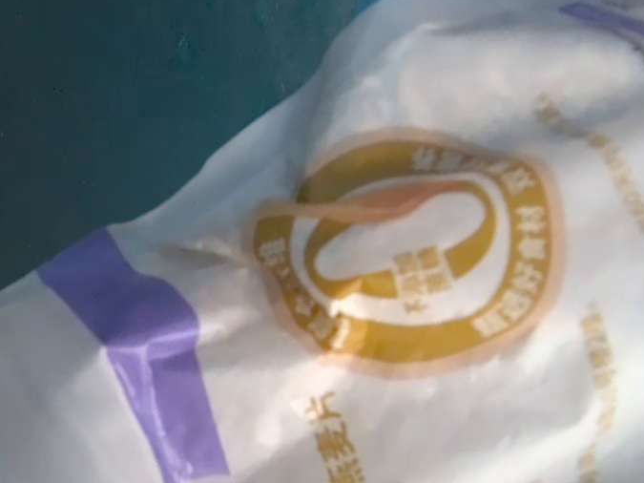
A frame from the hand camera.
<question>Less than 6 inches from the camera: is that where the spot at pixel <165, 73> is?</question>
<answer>Nope</answer>
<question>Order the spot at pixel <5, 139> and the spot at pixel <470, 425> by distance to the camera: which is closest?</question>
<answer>The spot at pixel <470, 425></answer>
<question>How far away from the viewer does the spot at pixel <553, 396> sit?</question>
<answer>About 3.5 inches</answer>
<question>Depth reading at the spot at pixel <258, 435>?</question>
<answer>About 3.2 inches</answer>
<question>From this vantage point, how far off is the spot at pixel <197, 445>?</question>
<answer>About 3.1 inches</answer>
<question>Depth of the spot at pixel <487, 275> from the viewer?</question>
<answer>About 3.5 inches</answer>
